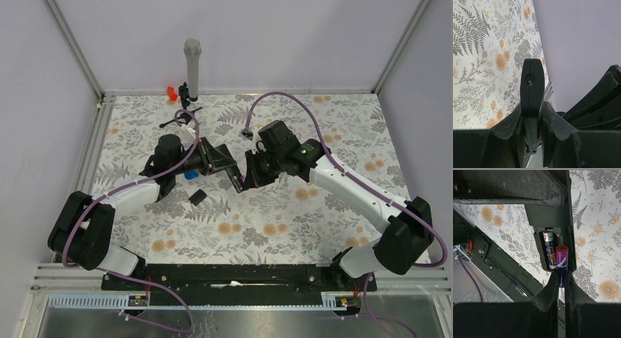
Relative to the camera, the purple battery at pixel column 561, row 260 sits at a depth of 4.9 in.
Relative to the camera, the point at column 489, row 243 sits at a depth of 17.7 in.
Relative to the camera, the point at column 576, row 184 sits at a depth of 10.8 in.
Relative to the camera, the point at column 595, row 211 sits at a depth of 10.5 in.
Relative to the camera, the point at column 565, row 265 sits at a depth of 5.1 in.
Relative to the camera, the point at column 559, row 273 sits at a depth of 5.2 in.
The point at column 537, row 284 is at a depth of 15.6 in.
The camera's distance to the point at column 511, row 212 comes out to 15.0 in.
